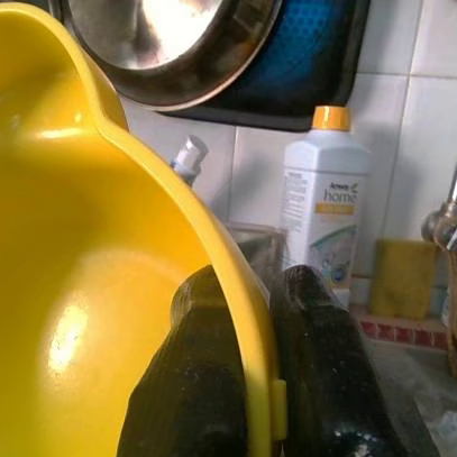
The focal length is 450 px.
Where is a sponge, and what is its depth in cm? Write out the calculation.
Pixel: (405, 270)
Opposite edges: (398, 316), (408, 240)
Apparent size = sqrt((408 - 398)^2 + (316 - 240)^2) = 77 px
Real size: about 8.7 cm
Distance from the camera = focal length * real size / apparent size = 450 * 8.7 / 77 = 50.8 cm
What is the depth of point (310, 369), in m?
0.060
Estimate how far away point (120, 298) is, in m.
0.136
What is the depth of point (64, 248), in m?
0.143
